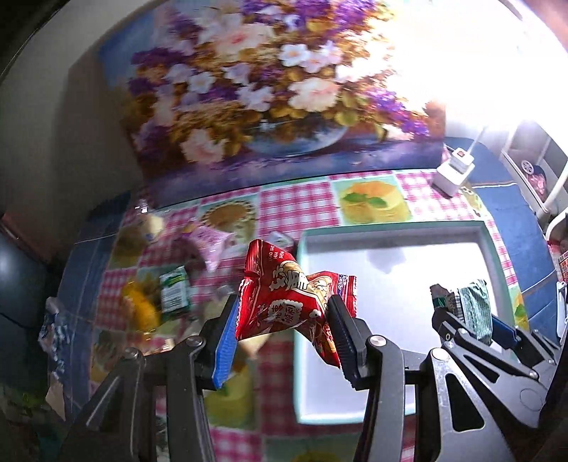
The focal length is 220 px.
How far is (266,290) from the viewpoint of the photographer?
0.12 meters

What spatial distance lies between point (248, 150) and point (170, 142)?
14.7 cm

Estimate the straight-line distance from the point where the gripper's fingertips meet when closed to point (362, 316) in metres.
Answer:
0.15

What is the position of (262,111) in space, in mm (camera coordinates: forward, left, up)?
(292, 32, 205)

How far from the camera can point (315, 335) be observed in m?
0.11

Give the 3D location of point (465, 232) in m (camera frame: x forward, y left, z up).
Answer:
(0.249, -0.283, 0.017)

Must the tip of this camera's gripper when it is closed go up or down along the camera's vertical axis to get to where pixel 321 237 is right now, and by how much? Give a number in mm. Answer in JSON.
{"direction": "up", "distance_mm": 44}

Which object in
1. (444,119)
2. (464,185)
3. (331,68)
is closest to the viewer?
(331,68)

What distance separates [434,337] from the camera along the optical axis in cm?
19.9

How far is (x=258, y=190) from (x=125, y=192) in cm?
44.5

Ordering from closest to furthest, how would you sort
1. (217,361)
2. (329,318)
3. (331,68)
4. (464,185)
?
(217,361) < (329,318) < (331,68) < (464,185)

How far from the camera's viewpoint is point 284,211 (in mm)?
343

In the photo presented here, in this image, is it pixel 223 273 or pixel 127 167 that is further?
pixel 127 167

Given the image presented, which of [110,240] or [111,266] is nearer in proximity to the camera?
[111,266]

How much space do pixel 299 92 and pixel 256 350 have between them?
361 mm

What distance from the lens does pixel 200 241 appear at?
0.30 metres

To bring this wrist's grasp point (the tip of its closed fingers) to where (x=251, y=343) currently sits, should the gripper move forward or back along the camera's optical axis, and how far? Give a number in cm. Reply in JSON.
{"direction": "forward", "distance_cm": 8.8}

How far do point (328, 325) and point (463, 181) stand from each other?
37.1 cm

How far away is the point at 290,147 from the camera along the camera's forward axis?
33.5cm

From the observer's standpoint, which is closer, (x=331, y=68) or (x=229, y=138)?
(x=331, y=68)

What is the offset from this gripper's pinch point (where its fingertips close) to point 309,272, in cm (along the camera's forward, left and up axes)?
(14.8, -3.4, -0.2)

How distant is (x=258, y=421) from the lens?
194 mm

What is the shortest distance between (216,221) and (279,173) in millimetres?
139

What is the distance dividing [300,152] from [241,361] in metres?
0.32

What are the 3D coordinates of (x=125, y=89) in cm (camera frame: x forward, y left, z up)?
(23.6, 28.1, 27.6)

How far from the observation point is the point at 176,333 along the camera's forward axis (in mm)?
272

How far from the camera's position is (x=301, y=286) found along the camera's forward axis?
0.11m
